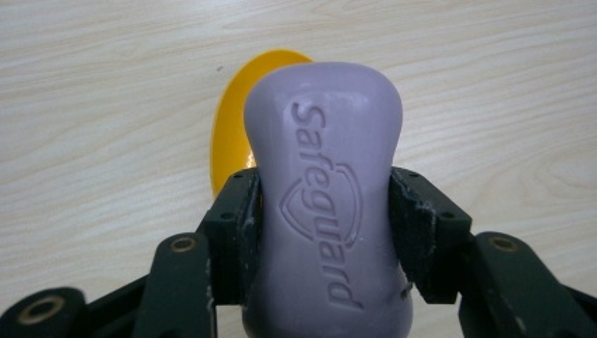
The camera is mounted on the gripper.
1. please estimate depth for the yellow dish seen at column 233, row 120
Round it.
16 centimeters
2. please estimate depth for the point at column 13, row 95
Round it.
21 centimeters
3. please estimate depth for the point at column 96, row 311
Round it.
6 centimeters
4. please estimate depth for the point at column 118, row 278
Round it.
19 centimeters
